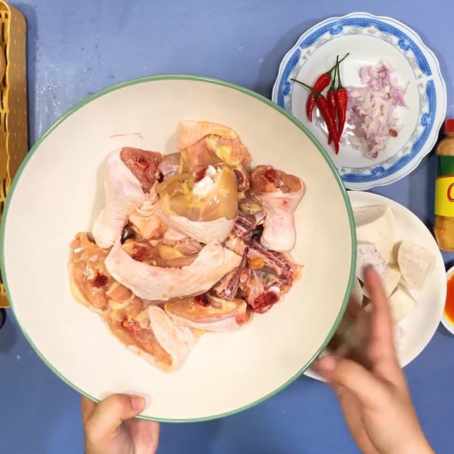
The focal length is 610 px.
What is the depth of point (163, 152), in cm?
56.8
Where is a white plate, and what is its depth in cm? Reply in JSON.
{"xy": [425, 296], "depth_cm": 66.1}
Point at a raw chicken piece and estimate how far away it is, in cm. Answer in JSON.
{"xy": [172, 277], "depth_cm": 55.2}
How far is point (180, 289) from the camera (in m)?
0.558
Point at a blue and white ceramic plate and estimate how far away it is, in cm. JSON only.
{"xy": [369, 51], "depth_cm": 65.6}
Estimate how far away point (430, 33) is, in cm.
66.6
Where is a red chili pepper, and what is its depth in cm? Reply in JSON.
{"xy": [332, 97], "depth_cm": 65.1}
